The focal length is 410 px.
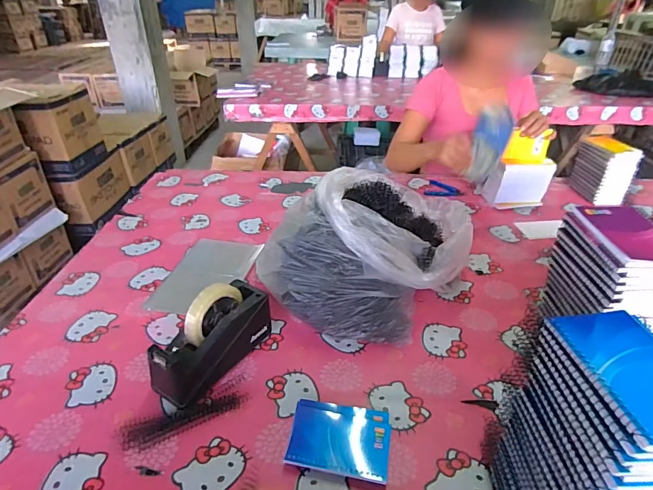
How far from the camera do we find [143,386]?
0.652m

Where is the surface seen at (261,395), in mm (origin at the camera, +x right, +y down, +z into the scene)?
(-101, 234, 637)

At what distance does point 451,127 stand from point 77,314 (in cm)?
111.9

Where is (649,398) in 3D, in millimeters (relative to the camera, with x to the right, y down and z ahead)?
(254, 120, 325)

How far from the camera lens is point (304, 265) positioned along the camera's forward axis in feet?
2.345

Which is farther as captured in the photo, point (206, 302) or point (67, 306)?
point (67, 306)

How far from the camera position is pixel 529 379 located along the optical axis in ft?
1.418

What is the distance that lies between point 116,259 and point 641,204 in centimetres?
143.9

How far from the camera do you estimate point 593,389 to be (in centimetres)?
33.9

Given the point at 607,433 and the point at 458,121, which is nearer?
the point at 607,433

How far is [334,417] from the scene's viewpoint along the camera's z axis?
58.3cm

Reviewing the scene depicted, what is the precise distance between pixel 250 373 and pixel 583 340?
483mm

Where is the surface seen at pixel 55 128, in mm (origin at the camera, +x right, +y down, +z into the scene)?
(-1486, -638, 2249)

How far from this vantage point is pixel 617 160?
3.720 feet

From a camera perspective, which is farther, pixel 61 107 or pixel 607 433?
pixel 61 107

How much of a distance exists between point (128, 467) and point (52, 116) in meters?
2.288

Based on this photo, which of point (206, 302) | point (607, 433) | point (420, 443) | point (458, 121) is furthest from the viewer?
point (458, 121)

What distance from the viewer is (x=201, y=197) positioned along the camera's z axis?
1244 millimetres

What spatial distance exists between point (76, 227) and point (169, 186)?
152.2 cm

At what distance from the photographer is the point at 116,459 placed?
1.813 feet

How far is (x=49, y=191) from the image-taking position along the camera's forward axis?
2285 millimetres

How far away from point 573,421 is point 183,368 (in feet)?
1.588

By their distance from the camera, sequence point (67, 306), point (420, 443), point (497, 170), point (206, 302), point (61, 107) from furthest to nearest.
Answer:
point (61, 107) → point (497, 170) → point (67, 306) → point (206, 302) → point (420, 443)
